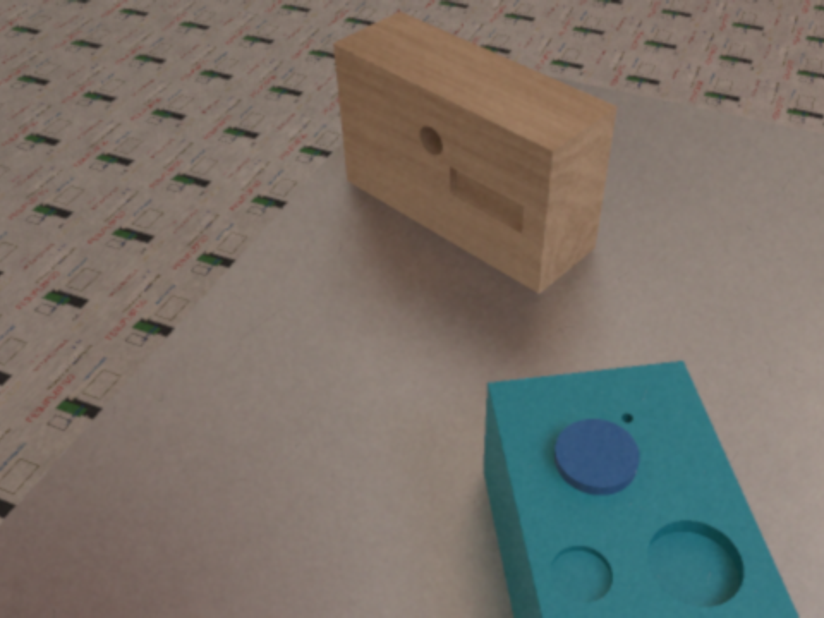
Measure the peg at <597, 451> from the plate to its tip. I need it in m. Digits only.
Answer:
0.006
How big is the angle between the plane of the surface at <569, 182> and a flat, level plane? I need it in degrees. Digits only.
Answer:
90
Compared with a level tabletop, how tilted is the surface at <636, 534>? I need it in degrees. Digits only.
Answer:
0
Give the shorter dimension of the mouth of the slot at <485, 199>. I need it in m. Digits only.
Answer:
0.022
